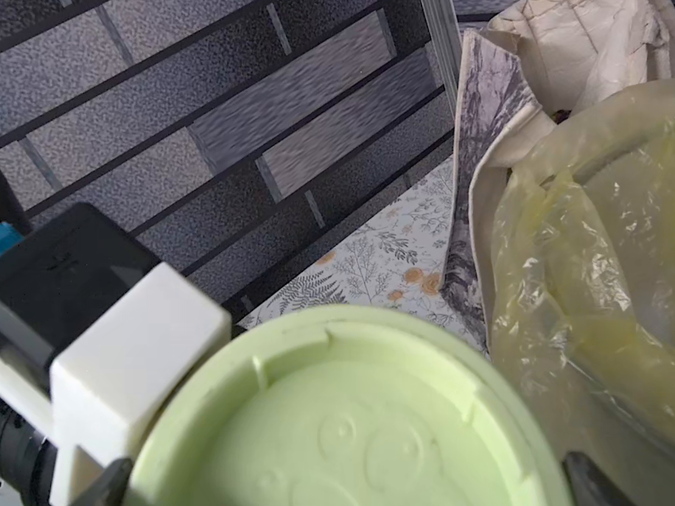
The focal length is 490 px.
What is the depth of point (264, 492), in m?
0.075
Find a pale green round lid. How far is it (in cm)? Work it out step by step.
Location: (347, 497)
Edge pixels: (133, 473), (561, 473)
Size in pixels = 561 - 133 = 428 px
Physical size ≈ 6.3 cm
Distance from the camera = focal length × physical size / size in pixels = 490 × 6.3 / 428 = 7.2 cm
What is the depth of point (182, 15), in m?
0.652
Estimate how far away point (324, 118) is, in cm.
80.9
